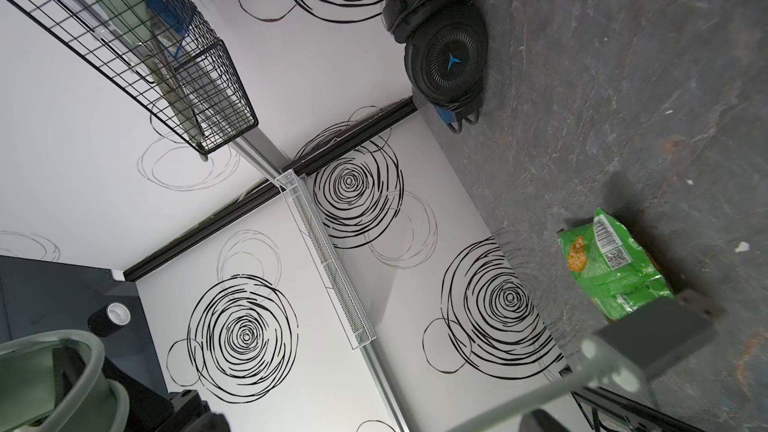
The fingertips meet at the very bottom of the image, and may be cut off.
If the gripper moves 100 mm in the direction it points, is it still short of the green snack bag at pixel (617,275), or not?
yep

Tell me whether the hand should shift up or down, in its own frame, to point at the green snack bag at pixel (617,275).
To aim directly at the green snack bag at pixel (617,275), the end effector must shift, in its own frame, down.

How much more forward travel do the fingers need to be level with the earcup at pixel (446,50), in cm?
The earcup at pixel (446,50) is 36.5 cm ahead.

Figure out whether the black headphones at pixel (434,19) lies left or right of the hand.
Right.

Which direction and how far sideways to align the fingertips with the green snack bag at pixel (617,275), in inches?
I'd say 9.3 in to the right.

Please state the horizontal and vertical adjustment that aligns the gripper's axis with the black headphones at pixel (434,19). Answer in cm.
The gripper should go 7.5 cm to the right and 15.1 cm up.

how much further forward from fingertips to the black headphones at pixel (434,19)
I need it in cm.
Around 36.8 cm forward.

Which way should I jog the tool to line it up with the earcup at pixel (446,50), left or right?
Right for the earcup at pixel (446,50).

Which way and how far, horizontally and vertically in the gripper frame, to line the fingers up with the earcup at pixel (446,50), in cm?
The sideways and vertical offset from the gripper's axis to the earcup at pixel (446,50) is 9.1 cm to the right and 12.2 cm up.

